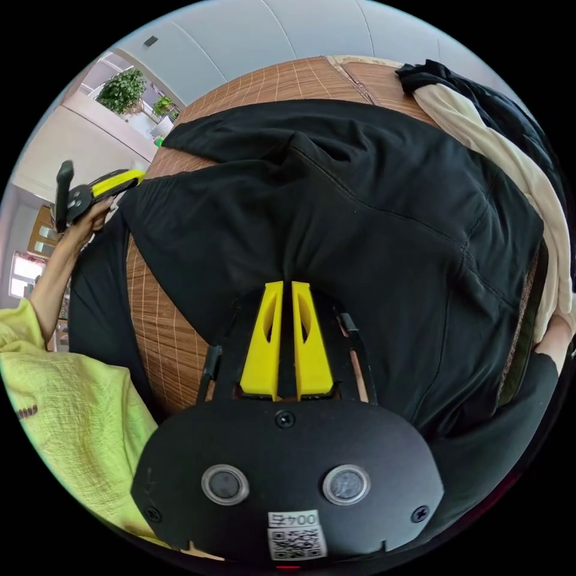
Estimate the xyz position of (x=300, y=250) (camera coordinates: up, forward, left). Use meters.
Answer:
(0.044, 0.165, -0.010)

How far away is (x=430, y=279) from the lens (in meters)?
0.123

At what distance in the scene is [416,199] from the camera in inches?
4.99

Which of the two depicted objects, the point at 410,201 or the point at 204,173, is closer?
the point at 410,201

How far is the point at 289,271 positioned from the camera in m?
0.169

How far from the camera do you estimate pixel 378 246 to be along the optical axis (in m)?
0.140

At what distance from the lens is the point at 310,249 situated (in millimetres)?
162

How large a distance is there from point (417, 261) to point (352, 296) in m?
0.071

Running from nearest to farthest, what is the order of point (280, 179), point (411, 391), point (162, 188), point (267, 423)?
1. point (267, 423)
2. point (411, 391)
3. point (280, 179)
4. point (162, 188)

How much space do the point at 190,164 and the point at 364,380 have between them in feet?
1.458

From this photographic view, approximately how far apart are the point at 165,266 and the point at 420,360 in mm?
367

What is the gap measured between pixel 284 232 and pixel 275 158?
116 mm

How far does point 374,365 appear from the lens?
13.6cm

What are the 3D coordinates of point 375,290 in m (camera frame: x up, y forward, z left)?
(0.003, 0.140, -0.076)

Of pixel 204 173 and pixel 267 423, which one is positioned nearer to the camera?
pixel 267 423

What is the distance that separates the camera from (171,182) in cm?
24.8

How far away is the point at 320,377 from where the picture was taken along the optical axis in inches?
2.47

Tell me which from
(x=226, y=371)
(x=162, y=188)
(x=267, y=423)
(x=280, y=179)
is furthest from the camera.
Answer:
(x=162, y=188)

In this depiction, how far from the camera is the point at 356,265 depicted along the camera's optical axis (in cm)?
14.7

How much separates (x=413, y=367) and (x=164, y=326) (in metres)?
0.348

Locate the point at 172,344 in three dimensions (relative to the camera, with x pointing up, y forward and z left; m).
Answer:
(-0.081, 0.228, 0.195)

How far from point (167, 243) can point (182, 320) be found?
137mm

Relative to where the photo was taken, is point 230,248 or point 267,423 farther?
point 230,248
